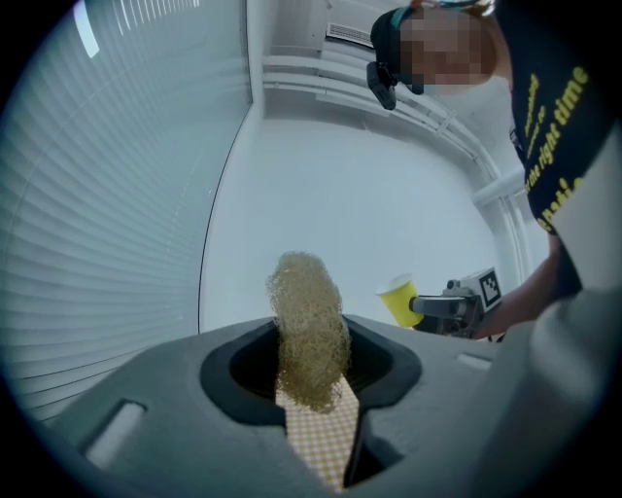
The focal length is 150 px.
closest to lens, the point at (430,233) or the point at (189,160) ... the point at (189,160)
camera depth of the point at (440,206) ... 114 centimetres
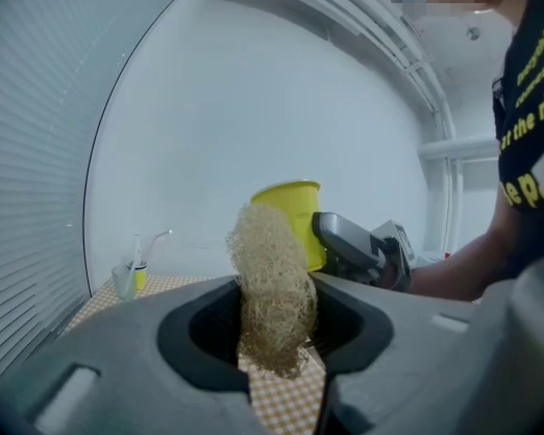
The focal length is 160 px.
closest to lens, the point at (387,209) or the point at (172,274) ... the point at (172,274)
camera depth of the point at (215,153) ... 69 centimetres
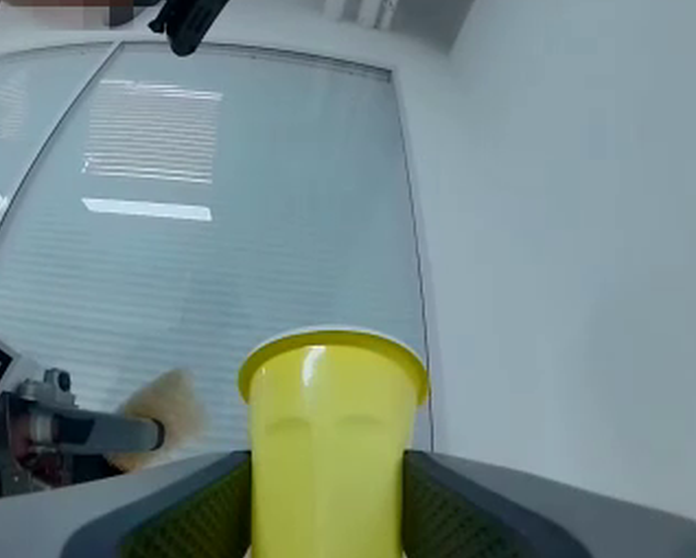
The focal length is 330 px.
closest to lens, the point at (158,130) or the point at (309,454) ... the point at (309,454)
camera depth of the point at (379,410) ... 10 centimetres
